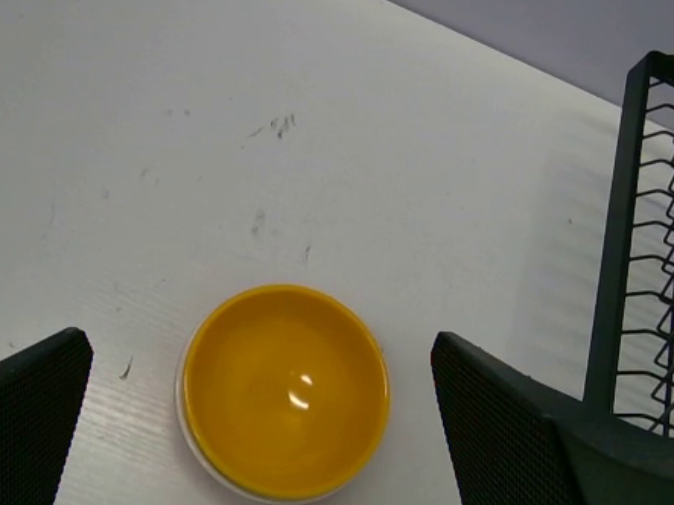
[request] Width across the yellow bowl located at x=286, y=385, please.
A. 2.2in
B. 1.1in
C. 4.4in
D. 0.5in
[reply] C
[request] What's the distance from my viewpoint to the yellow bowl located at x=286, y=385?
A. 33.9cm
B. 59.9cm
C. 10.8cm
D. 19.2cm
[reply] A
